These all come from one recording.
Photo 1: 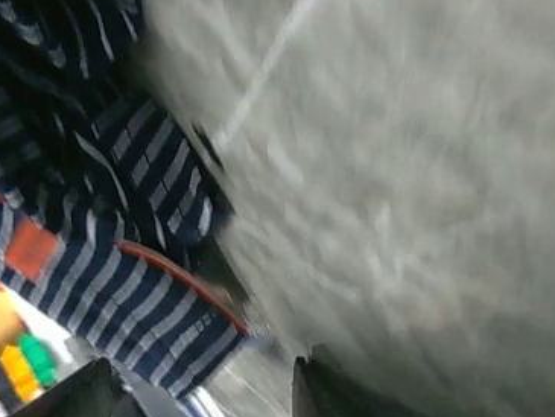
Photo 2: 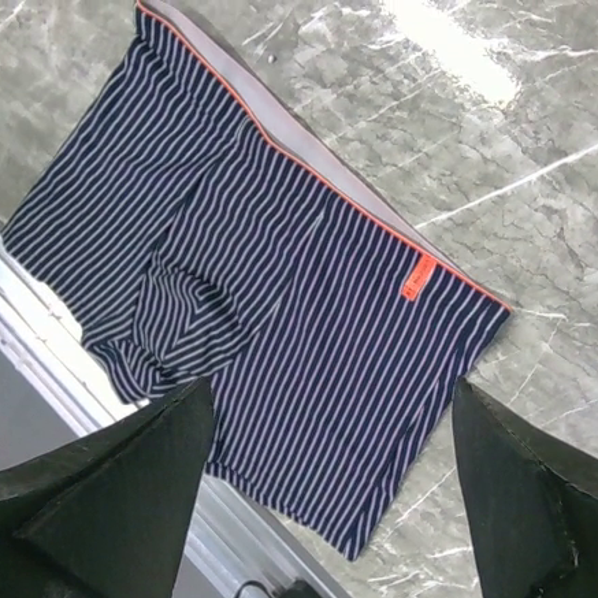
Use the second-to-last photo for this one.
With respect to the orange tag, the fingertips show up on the right side of the frame.
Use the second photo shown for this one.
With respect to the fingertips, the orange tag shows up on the right side of the frame.
